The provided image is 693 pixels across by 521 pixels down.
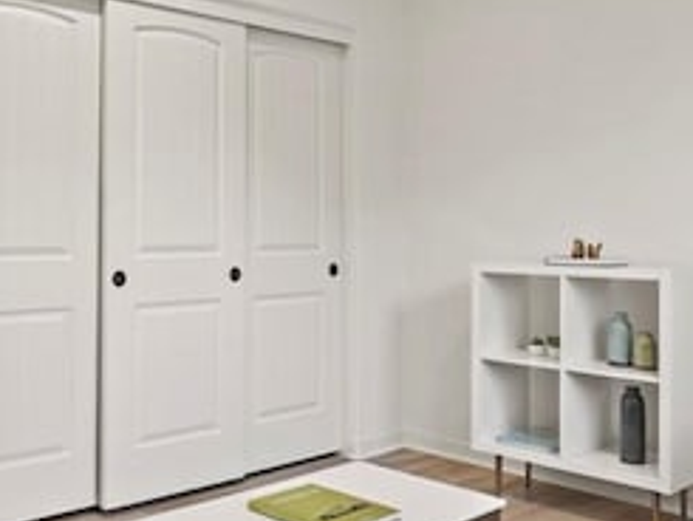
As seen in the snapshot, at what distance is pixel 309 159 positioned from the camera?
421cm

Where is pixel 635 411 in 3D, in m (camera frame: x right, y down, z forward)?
(1.04, 0.55, 3.59)

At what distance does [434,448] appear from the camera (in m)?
4.54

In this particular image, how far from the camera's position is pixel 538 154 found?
4.14 m

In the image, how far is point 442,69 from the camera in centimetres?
447

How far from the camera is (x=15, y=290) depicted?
122 inches

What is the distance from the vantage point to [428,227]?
4.54 metres

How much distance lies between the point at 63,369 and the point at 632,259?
230cm

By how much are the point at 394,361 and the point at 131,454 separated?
1.59m

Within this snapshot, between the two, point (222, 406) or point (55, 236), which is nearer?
point (55, 236)

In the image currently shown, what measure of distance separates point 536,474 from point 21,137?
8.63ft

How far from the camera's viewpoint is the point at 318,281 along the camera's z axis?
4.27 meters

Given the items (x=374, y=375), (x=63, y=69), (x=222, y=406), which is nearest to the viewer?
(x=63, y=69)

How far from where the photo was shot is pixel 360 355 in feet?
14.6

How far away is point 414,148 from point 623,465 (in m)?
1.79

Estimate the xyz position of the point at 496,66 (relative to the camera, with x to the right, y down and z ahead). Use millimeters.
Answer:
(665, -896, 4270)

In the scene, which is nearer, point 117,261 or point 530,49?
point 117,261

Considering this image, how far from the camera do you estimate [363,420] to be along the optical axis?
14.6 feet

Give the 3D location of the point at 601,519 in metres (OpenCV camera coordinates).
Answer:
(0.93, 0.97, 3.67)

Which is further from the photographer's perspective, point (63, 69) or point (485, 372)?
point (485, 372)

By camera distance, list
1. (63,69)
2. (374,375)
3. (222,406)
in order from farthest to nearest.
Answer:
(374,375), (222,406), (63,69)

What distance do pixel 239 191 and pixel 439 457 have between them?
5.35 feet

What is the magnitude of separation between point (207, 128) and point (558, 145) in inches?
59.9
